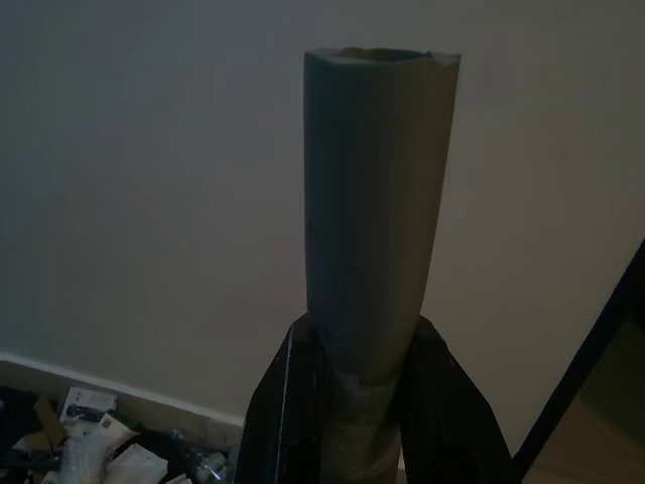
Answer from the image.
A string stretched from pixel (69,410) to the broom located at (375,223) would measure 0.901 m.
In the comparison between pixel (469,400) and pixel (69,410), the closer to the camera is pixel (469,400).
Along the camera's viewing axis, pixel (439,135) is 0.063 m out.
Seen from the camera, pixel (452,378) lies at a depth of 0.073 m.
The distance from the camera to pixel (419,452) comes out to 0.071 m.
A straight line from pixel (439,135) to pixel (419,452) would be 0.054 m long.
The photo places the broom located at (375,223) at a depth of 0.065 m.
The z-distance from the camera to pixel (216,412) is 0.771 m.
